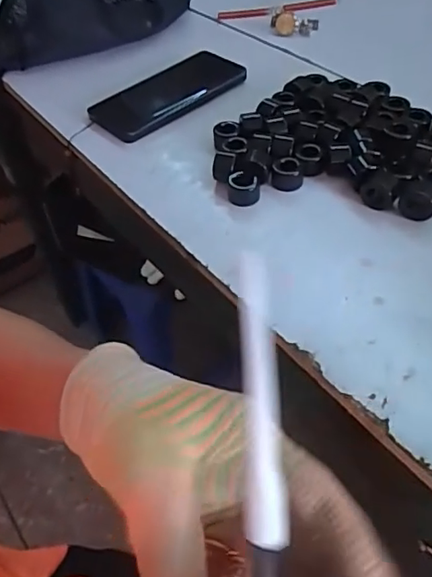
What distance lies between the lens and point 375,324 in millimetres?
351

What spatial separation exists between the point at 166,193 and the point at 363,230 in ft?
0.529

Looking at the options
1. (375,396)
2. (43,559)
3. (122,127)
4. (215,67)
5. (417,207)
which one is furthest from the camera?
(215,67)

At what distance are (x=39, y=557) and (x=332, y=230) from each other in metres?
0.349

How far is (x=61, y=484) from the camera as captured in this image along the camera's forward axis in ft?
3.451

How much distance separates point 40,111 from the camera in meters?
0.552

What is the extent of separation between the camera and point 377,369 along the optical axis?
0.332 m

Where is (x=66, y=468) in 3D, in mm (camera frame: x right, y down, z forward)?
(-286, 337, 1059)

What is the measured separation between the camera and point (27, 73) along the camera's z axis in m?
0.610

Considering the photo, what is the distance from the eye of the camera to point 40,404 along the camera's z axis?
12.78 inches

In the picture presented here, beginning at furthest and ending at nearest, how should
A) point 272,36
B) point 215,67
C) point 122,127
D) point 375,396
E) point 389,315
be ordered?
point 272,36 → point 215,67 → point 122,127 → point 389,315 → point 375,396

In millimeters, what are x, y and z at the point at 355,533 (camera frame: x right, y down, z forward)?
(51, 89, 212)

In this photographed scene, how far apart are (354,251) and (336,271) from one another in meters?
0.025

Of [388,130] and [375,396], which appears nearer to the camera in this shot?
[375,396]

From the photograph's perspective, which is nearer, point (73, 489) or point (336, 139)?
point (336, 139)

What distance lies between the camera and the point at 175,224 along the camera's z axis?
0.423 metres

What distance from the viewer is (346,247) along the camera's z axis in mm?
397

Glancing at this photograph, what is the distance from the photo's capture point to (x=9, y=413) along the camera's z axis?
0.332 metres

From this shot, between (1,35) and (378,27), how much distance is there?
22.14 inches

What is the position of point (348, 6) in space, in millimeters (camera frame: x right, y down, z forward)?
(205, -434, 784)

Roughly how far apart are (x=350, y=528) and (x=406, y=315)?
17.5cm

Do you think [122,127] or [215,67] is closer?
[122,127]

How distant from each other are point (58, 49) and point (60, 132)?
6.27 inches
